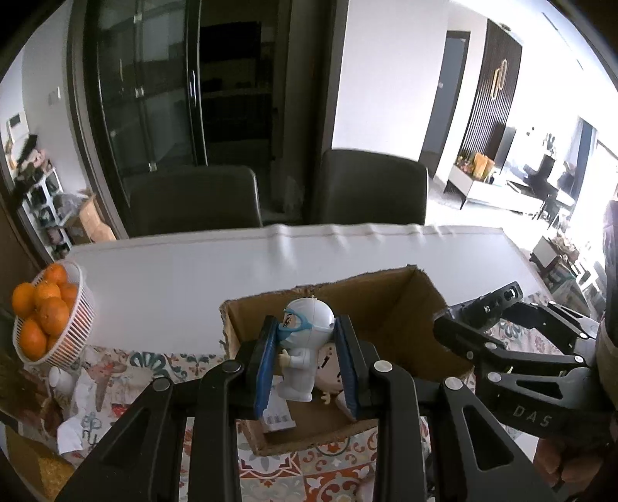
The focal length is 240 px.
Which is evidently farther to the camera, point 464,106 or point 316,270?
point 464,106

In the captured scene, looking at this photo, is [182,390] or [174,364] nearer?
[182,390]

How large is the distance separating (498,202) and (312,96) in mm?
2488

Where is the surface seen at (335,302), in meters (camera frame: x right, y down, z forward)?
(0.033, 0.046, 0.270)

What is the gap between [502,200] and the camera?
208.8 cm

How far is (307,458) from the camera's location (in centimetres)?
23.4

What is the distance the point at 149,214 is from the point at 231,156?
2.258 metres

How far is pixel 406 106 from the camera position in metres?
1.054

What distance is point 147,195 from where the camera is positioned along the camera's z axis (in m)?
0.496

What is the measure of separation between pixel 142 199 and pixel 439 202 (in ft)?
8.538

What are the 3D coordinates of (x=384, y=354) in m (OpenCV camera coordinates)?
(0.121, 0.142, 0.335)

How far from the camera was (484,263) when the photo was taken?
51.7cm

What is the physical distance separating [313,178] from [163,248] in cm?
126.8

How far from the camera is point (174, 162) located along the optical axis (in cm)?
121.5

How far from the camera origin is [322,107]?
42.17 inches

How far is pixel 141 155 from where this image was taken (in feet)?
3.660
